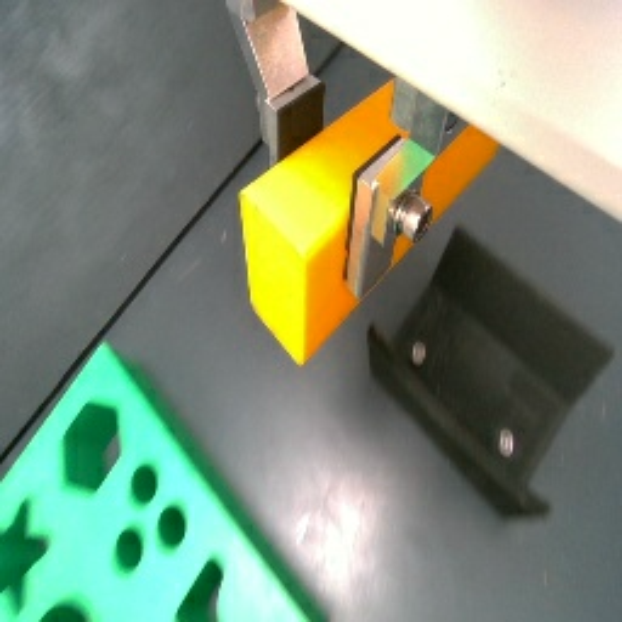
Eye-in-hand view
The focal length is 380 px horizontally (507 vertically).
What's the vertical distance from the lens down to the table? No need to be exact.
30 centimeters

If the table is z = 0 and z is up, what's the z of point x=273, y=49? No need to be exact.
22 centimeters

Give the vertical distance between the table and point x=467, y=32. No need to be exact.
25 centimeters

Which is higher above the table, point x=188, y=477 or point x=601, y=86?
point x=601, y=86

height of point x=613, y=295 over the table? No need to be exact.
0 centimeters

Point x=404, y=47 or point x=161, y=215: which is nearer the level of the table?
point x=161, y=215

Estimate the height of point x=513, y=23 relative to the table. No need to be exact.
25 centimeters

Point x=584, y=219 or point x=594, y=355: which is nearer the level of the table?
point x=584, y=219

